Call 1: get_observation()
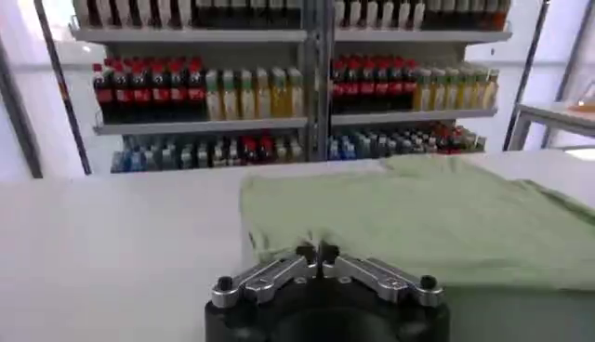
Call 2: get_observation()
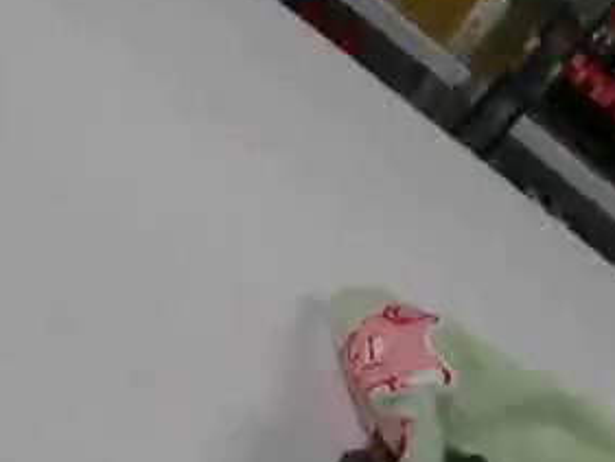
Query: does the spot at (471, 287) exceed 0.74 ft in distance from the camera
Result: Yes
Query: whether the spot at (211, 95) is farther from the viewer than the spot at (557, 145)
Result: No
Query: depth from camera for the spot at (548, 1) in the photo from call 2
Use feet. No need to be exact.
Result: 4 ft
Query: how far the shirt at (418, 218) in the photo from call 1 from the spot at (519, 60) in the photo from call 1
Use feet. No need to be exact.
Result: 8 ft
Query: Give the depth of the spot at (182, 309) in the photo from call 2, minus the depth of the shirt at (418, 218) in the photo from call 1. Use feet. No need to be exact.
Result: -1 ft
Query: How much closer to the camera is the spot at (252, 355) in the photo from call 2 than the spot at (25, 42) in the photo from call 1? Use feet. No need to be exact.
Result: 5 ft
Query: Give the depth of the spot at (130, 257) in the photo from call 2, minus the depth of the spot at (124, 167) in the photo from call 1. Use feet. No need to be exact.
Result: -4 ft
